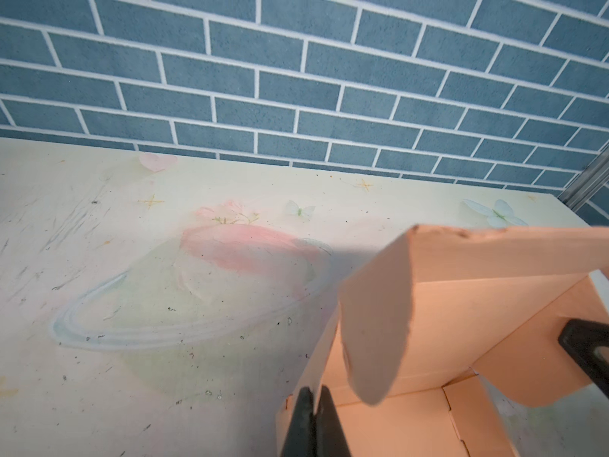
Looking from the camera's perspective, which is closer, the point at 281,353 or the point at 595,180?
the point at 281,353

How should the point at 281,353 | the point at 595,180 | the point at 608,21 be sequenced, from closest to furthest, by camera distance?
the point at 281,353
the point at 608,21
the point at 595,180

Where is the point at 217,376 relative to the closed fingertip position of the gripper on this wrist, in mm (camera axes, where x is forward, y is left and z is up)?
(116, 75, -58)

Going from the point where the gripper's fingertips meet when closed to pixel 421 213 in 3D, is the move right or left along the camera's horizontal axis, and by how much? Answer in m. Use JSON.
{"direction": "right", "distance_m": 0.190}

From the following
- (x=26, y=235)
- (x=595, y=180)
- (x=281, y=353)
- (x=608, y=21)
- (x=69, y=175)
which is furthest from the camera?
(x=595, y=180)

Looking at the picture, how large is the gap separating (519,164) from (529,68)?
0.19 meters

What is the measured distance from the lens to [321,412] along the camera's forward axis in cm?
7.4

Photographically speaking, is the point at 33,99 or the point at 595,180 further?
the point at 595,180

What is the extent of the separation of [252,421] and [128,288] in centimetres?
16.6

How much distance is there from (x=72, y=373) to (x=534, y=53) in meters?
0.68

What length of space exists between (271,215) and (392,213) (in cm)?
19.3

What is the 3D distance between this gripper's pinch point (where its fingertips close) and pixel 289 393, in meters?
0.14

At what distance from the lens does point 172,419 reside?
184 mm

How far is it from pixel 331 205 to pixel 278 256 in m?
0.13

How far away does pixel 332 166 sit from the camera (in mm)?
483

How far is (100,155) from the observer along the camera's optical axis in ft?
1.28

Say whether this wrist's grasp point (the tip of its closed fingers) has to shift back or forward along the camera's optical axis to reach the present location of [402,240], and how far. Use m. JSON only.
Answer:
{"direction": "back", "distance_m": 0.031}

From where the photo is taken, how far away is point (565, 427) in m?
0.22

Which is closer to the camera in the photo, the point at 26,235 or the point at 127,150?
the point at 26,235

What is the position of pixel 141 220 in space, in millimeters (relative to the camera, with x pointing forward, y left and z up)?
(311, 192, 8)

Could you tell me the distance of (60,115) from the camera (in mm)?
370

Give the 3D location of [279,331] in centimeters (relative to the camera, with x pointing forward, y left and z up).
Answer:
(24.2, 2.3, -9.3)

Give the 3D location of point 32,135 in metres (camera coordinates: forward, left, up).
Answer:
(0.382, 0.380, 0.121)

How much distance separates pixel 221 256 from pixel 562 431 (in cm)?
36.8

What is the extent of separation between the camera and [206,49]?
349 mm

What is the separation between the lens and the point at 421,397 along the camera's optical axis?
198mm

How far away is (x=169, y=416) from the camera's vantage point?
0.607 ft
